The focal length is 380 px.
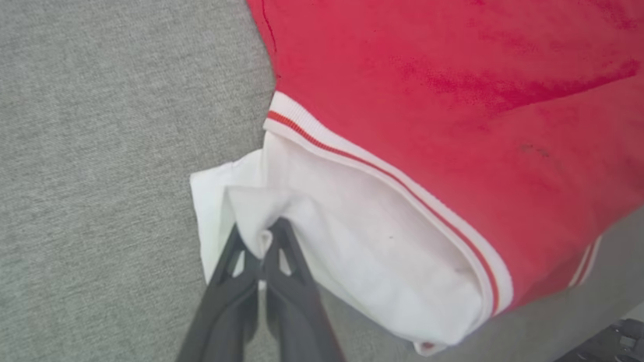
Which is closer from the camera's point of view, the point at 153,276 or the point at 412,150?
the point at 153,276

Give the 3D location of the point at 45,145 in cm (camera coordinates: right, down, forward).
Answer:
(-11.5, -1.5, 14.6)

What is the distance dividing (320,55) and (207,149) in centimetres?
7.3

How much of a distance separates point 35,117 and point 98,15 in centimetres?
5.7

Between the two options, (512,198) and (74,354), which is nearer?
(74,354)

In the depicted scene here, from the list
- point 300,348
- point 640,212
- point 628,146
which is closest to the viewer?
point 300,348

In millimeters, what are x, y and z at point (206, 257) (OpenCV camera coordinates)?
(-48, 32, 153)

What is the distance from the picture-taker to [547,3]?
0.795 ft

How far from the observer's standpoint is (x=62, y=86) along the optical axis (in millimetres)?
155

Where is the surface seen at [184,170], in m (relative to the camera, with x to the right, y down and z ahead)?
(-0.059, -0.005, 0.160)

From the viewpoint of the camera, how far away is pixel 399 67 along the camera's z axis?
199mm

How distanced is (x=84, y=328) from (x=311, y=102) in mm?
132

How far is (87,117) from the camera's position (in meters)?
0.15

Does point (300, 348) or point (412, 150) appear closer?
point (300, 348)

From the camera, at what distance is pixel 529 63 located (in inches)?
8.74

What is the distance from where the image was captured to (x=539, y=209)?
0.530 feet

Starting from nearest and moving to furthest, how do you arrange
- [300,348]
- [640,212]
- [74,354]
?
[300,348]
[74,354]
[640,212]

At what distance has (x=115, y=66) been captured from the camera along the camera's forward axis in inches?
6.44

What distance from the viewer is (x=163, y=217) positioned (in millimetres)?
153

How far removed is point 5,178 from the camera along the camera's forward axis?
0.454 feet

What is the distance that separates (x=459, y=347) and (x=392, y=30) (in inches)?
6.42

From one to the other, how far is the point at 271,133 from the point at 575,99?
146 millimetres

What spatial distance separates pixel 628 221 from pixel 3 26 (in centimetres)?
34.3
